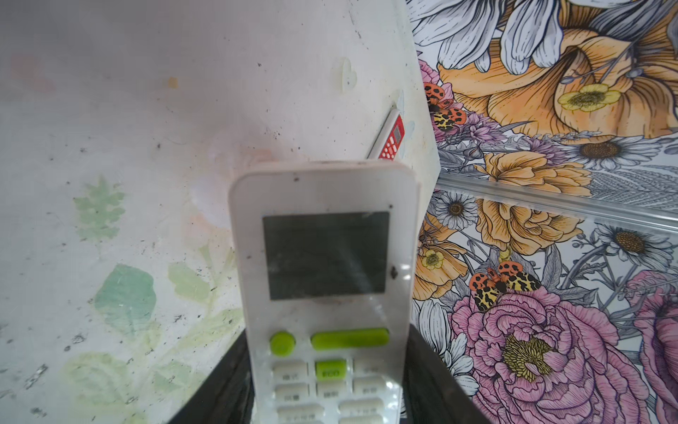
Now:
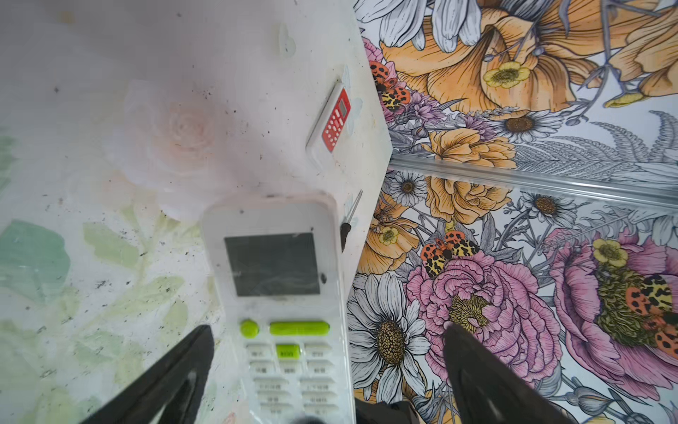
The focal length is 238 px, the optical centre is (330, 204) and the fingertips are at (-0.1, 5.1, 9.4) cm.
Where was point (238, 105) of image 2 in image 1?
[302, 142]
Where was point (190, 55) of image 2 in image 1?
[264, 99]
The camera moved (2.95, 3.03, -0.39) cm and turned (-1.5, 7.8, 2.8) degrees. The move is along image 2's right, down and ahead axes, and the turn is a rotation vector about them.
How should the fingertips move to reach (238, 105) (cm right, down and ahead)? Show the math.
Match in image 1: (302, 142)
Lens distortion: small, but non-square pixels can throw off triangulation
Depth by eye ≈ 24.9 cm
Right of the camera ≈ -9.6 cm
Down from the camera ≈ -9.6 cm
From the fingertips = (right, down, depth) - fingertips = (-9.6, -9.6, 24.9) - (-0.1, 5.1, 9.4) = (-9.5, -14.7, 15.5) cm
Between the fingers? no
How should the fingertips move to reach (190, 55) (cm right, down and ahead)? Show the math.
Match in image 1: (264, 99)
Lens distortion: small
Corrected for the turn = (264, 99) rotated by (1.5, -7.8, -2.8) degrees = (221, 90)
Disparity in y = 90 - 55 = 35 px
Pixels from centre = 90 - 204 = -114 px
Depth = (focal length · move down - pixels from centre · move ahead) / disparity = (238 · 3.03 - (-114) · (-0.39)) / 35 = (721.14 - 44.46) / 35 = 676.68 / 35 = 19.3 cm
Right of the camera ≈ -11.4 cm
Down from the camera ≈ -11.3 cm
From the fingertips = (right, down, depth) - fingertips = (-11.4, -11.3, 19.3) - (-0.1, 5.1, 9.4) = (-11.3, -16.4, 9.9) cm
Between the fingers? no
